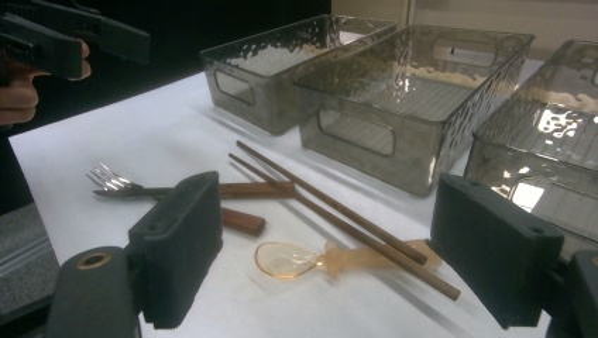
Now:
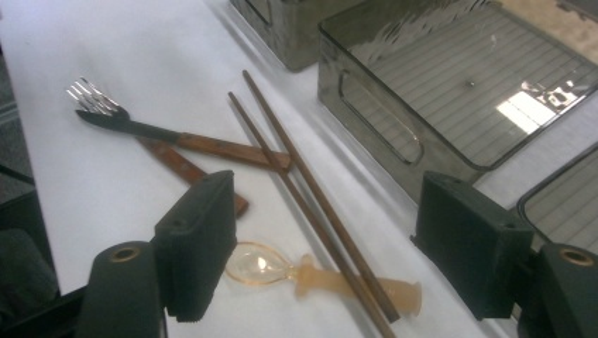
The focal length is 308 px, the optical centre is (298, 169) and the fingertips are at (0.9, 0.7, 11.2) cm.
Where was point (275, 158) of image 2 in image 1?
[280, 184]
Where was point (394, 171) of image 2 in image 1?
[379, 172]
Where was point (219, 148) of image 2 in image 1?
[229, 189]
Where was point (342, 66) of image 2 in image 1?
[317, 104]
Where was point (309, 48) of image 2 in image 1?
[287, 114]
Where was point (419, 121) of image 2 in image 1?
[385, 112]
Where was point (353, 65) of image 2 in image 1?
[326, 97]
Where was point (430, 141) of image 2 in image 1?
[398, 124]
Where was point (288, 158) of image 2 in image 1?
[291, 183]
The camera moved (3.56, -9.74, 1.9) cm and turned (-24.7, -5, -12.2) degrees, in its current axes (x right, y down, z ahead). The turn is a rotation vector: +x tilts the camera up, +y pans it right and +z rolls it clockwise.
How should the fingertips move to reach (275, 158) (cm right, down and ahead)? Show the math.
In image 1: (280, 184)
Lens distortion: small
Corrected for the turn = (280, 184) rotated by (24.7, 5, 12.2) degrees = (319, 45)
Disparity in y = 45 - 158 = -113 px
Pixels from centre = 45 - 169 = -124 px
Depth = (focal length * move down - pixels from centre * move ahead) / disparity = (308 * (-9.74) - (-124) * 1.9) / (-113) = (-2999.92 - (-235.6)) / (-113) = -2764.32 / (-113) = 24.5 cm
Right of the camera = (x - centre x) * depth / focal length = (275 - 298) * 24.5 / 308 = -1.8 cm
Down from the camera = (y - centre y) * depth / focal length = (158 - 169) * 24.5 / 308 = -0.9 cm
From the fingertips = (right, down, depth) - fingertips = (-1.8, -0.9, 24.5) - (0.9, 0.7, 11.2) = (-2.7, -1.6, 13.3) cm
Between the fingers? no
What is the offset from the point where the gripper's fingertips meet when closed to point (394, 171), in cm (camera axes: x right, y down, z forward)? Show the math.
In image 1: (379, 172)
Lens distortion: small
Corrected for the turn = (379, 172) rotated by (24.7, 5, 12.2) degrees = (429, 53)
Disparity in y = 53 - 171 = -118 px
Pixels from centre = 53 - 169 = -116 px
Depth = (focal length * move down - pixels from centre * move ahead) / disparity = (308 * (-9.74) - (-116) * 1.9) / (-118) = (-2999.92 - (-220.4)) / (-118) = -2779.52 / (-118) = 23.6 cm
Right of the camera = (x - centre x) * depth / focal length = (394 - 298) * 23.6 / 308 = 7.4 cm
Down from the camera = (y - centre y) * depth / focal length = (171 - 169) * 23.6 / 308 = 0.2 cm
From the fingertips = (right, down, depth) - fingertips = (7.4, 0.2, 23.6) - (0.9, 0.7, 11.2) = (6.5, -0.5, 12.4) cm
Between the fingers? no
